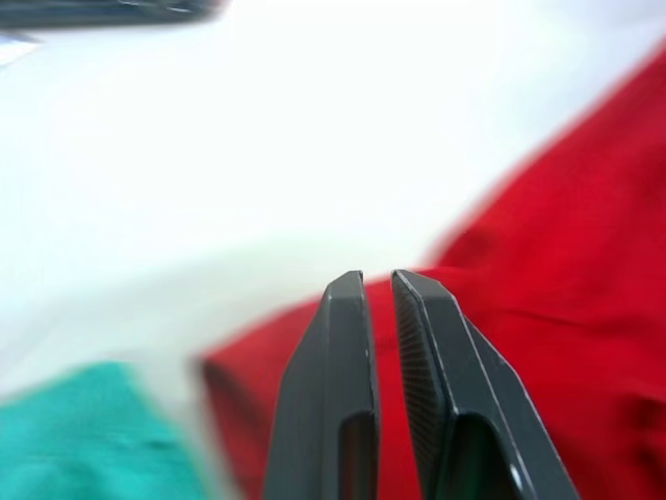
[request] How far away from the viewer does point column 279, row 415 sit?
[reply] 0.061 meters
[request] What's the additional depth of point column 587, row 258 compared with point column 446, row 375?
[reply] 0.121 meters
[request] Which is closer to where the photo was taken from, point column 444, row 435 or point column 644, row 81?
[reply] Point column 444, row 435
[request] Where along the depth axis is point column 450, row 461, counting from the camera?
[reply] 0.062 meters
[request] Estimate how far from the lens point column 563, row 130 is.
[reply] 0.248 meters
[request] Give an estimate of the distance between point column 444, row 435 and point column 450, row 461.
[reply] 0.005 meters
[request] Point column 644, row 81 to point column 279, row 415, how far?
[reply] 0.318 meters
